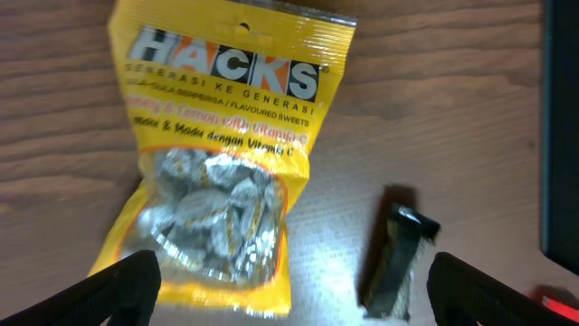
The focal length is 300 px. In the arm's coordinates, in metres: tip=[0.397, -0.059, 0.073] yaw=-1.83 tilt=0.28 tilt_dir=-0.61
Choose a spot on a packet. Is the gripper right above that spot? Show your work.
Packet: pixel (230, 64)
Where the gripper would land: (279, 206)
Gap right in the picture: about -0.023 m
Gap up in the picture: about 0.071 m
Picture right, in the arm's axes = (cos(yaw), sin(yaw)) = (cos(-1.83), sin(-1.83)) = (-0.256, -0.967)
Picture up, in the arm's axes = (-sin(yaw), cos(yaw)) = (0.967, -0.256)
Move = gap right * picture right + gap up * picture up = -0.023 * (-0.256, -0.967) + 0.071 * (0.967, -0.256) = (0.075, 0.004) m
Goal = tip + move = (0.397, -0.059) + (0.075, 0.004) = (0.472, -0.055) m
Distance to move = sqrt(0.075^2 + 0.004^2) = 0.075 m
Lined up (within 0.02 m)? 0.075 >= 0.02, so no
